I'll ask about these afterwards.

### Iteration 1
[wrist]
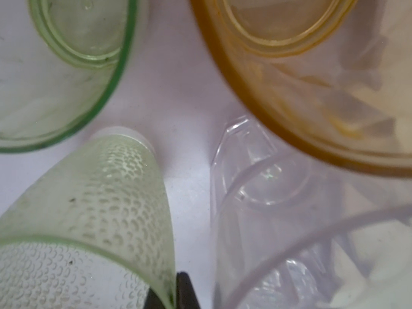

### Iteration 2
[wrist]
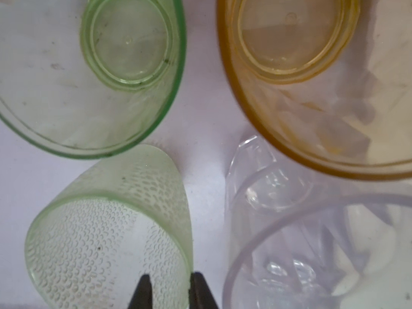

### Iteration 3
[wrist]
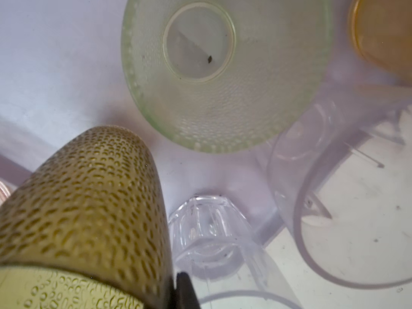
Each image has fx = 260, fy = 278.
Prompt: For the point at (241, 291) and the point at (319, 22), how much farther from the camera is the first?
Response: Around 3.3 cm deeper.

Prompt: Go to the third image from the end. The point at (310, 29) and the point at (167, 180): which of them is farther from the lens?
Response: The point at (167, 180), it's more distant.

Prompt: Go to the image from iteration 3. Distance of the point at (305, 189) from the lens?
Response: Estimated at 10.7 cm.

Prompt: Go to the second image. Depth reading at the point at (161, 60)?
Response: It's roughly 14.5 cm from the lens.

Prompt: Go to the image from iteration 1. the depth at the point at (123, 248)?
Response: Close to 7.1 cm.

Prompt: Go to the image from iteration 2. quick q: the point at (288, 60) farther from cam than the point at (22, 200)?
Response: no

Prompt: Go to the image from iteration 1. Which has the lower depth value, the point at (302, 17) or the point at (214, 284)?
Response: The point at (302, 17) is nearer.

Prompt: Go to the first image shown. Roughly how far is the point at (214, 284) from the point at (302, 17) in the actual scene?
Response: Close to 16.6 cm.

